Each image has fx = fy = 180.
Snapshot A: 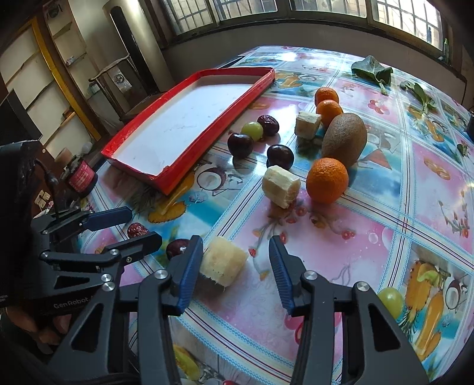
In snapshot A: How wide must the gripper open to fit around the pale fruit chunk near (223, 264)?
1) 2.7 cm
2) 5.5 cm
1
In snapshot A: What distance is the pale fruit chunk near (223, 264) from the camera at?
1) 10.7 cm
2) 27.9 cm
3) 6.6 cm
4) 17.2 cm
1
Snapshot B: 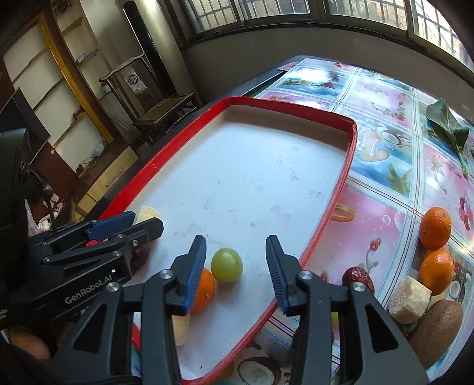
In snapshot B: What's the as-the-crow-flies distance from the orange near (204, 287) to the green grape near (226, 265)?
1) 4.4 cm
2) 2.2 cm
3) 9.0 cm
2
